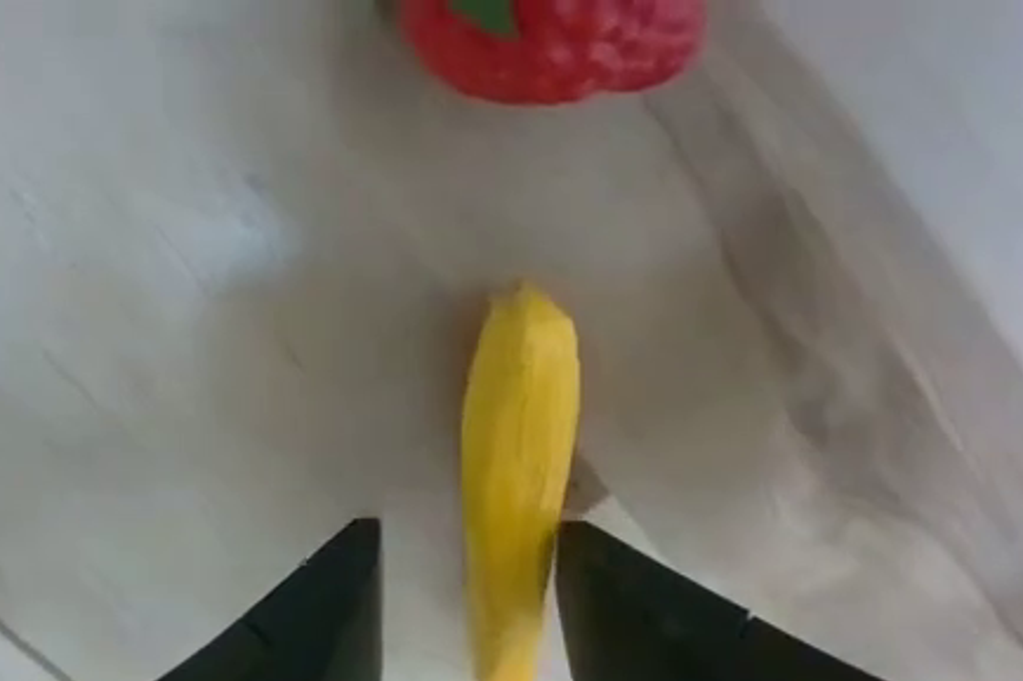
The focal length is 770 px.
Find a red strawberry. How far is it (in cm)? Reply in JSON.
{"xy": [550, 36], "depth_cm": 7.3}
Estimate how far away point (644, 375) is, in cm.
11.1
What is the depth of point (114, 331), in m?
0.106
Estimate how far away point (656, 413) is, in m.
0.113
